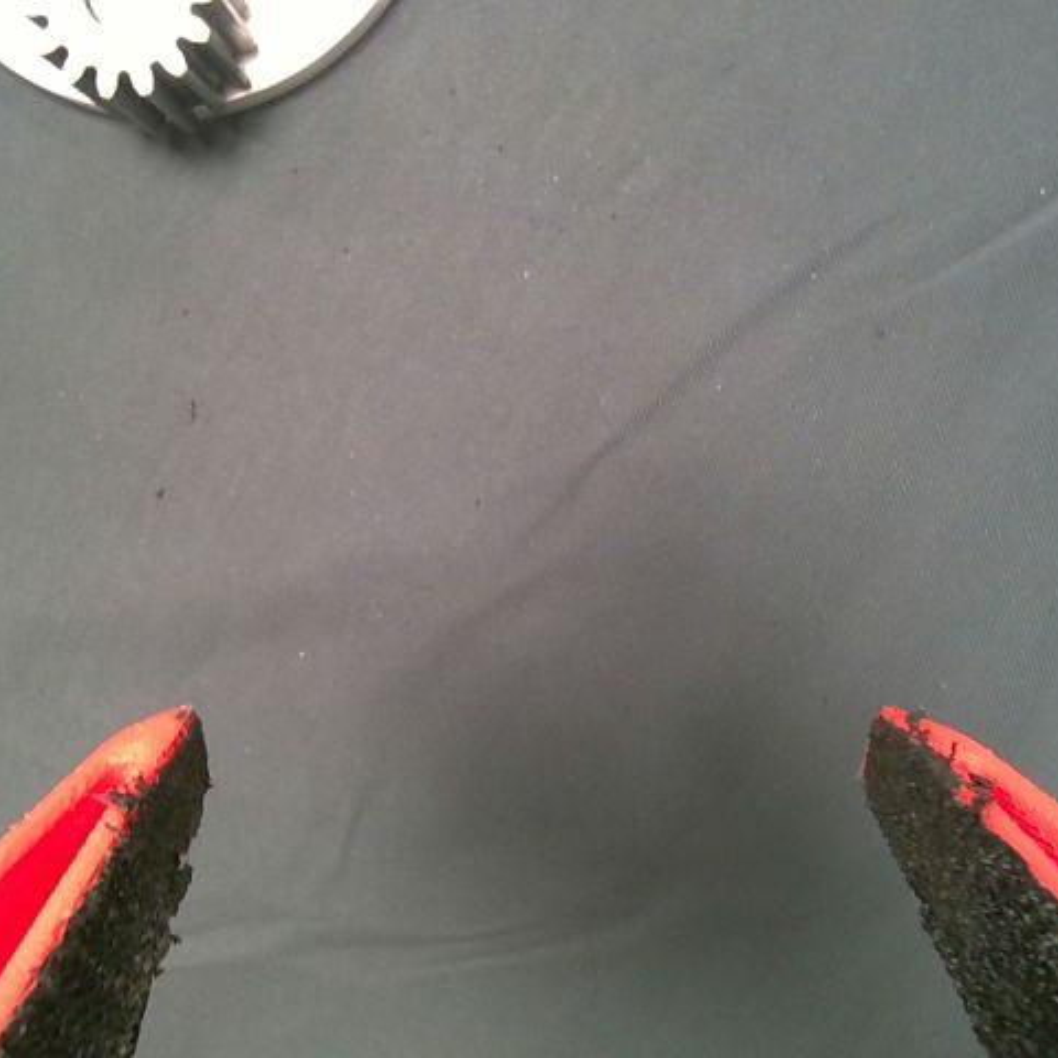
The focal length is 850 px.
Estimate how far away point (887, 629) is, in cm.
21.2
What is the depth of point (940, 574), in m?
0.209
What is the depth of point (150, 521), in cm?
21.9
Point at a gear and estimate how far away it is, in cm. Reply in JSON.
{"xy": [159, 65], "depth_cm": 18.1}
